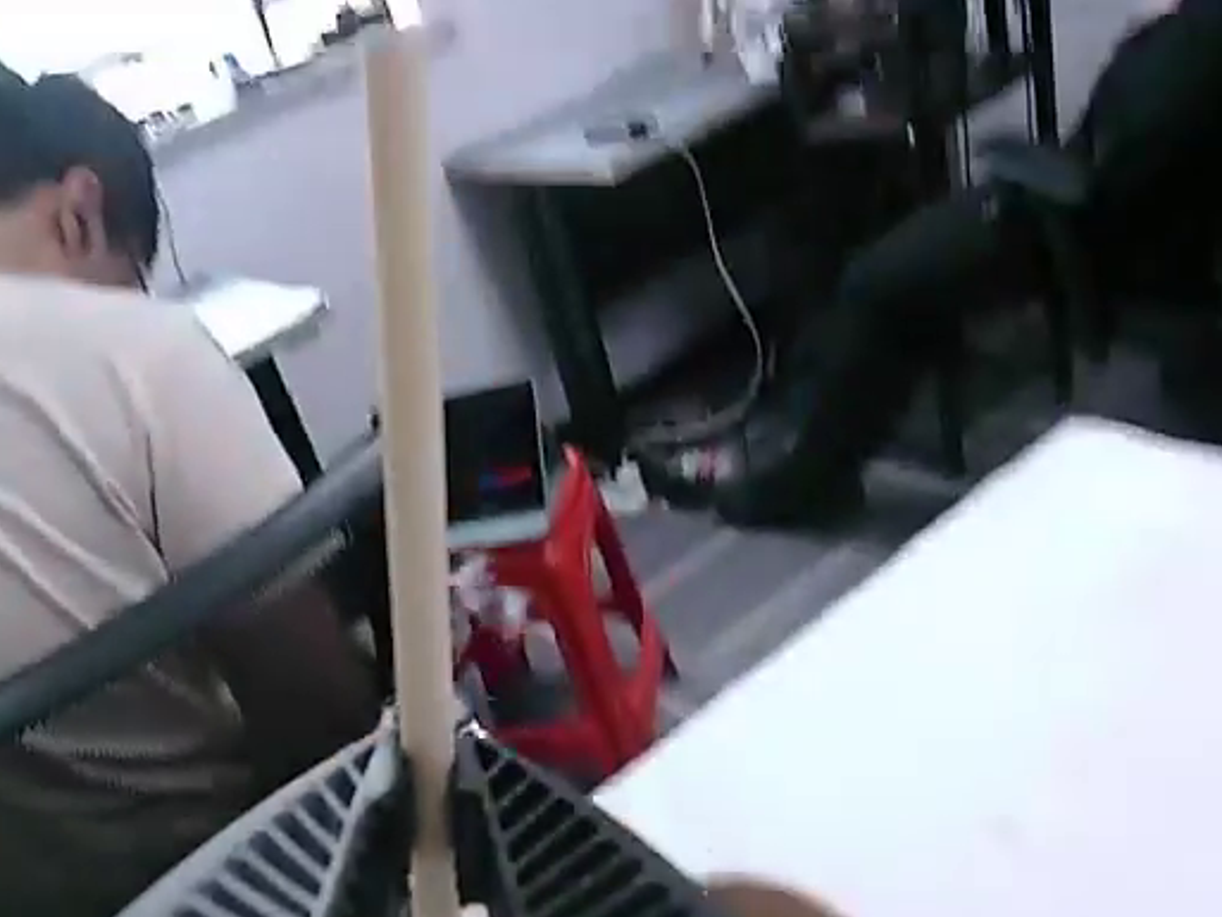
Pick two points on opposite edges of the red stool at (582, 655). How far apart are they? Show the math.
Physical size ≈ 47.8 cm
Edges: (574, 451), (587, 772)
Size in the image = √((587 - 574)² + (772 - 451)²) = 321 px
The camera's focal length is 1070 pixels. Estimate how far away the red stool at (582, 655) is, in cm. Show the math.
Depth = focal length × physical size / size in the image = 1070 × 47.8 / 321 = 159.3 cm
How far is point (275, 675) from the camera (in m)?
0.705
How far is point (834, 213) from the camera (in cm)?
210.7
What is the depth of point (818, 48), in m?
1.839
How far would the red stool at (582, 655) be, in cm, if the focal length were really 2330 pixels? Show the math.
Depth = focal length × physical size / size in the image = 2330 × 47.8 / 321 = 347.0 cm
